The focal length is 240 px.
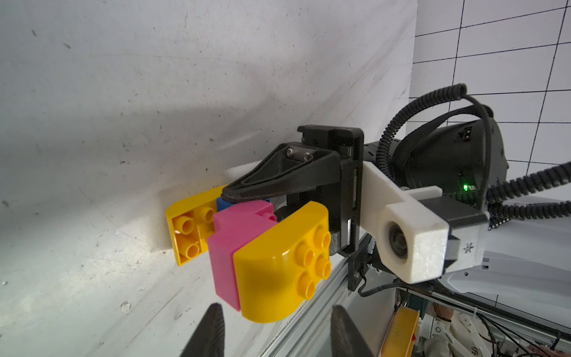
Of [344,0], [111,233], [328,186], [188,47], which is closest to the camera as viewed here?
[111,233]

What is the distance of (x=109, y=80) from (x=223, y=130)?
75 mm

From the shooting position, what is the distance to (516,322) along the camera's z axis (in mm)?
558

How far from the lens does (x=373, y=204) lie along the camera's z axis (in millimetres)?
175

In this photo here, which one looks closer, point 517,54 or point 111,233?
point 111,233

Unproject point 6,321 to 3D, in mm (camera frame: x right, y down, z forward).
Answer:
(-122, 58, 102)

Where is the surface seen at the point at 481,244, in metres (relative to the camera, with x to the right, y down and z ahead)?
(0.101, 0.032, 0.125)

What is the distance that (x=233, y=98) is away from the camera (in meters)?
0.183

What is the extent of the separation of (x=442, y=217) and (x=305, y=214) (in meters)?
0.069

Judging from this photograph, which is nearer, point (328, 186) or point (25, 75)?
point (25, 75)

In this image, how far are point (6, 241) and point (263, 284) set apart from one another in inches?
4.34

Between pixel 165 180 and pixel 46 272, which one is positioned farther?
pixel 165 180

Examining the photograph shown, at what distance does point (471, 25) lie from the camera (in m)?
0.560

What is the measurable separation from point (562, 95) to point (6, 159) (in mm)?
813

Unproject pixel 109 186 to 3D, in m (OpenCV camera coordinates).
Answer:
(-0.094, 0.004, 0.126)

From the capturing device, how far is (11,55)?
0.306 feet

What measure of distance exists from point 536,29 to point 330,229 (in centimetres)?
66.2

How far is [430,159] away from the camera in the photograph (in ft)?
0.668

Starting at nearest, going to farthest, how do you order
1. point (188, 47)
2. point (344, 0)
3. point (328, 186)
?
point (188, 47) → point (328, 186) → point (344, 0)

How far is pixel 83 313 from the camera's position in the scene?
0.123m

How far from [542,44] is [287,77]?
2.026 ft

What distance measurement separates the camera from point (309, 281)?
4.33 inches

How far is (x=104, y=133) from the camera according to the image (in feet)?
0.398
